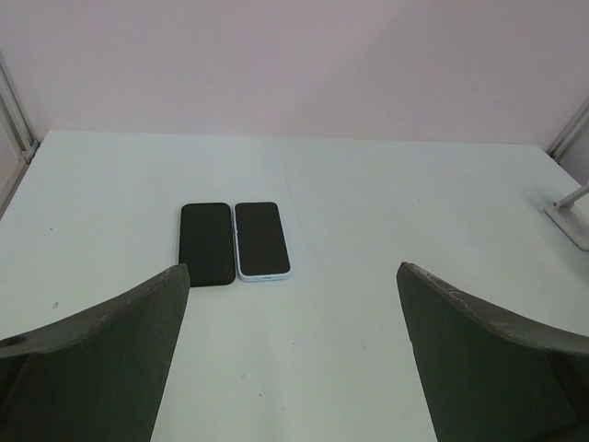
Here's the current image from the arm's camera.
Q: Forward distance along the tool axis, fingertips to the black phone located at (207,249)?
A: 21.6 cm.
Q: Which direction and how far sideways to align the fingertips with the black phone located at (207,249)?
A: 12.5 cm left.
